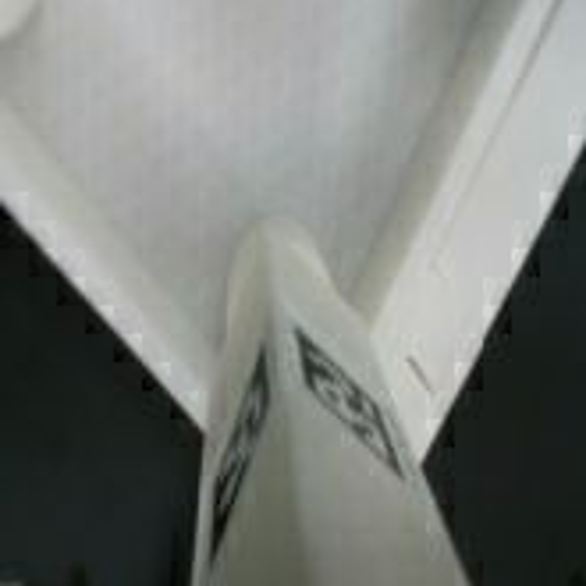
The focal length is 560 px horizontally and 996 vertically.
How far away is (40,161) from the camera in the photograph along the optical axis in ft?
0.522

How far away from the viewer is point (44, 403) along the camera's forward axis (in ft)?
0.598

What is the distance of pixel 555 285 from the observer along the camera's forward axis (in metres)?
0.197

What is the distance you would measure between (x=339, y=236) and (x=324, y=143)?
0.018m

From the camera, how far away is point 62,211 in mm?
151

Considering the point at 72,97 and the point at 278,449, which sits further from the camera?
the point at 72,97

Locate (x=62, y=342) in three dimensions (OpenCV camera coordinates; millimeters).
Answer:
(-74, 9, 180)

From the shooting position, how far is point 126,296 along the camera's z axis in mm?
152

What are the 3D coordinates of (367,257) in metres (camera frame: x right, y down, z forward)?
(0.024, -0.007, 0.184)

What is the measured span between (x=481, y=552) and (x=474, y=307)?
0.072 metres

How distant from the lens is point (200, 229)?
0.583ft

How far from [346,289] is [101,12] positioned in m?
0.089

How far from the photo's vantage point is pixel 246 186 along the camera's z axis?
0.177 metres

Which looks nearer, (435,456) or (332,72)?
(332,72)

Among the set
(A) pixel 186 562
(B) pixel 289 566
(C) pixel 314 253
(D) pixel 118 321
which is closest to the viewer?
(B) pixel 289 566

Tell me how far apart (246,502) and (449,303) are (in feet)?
0.314

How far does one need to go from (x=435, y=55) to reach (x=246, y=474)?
0.385ft

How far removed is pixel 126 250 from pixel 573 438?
16.3cm

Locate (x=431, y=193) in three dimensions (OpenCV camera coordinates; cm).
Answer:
(3.9, -1.6, 16.1)

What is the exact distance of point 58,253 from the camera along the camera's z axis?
0.148m

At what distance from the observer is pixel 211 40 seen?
0.557ft

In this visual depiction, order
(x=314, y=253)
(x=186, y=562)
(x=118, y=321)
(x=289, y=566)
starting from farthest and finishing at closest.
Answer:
(x=186, y=562) > (x=314, y=253) > (x=118, y=321) > (x=289, y=566)

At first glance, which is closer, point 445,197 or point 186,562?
point 445,197
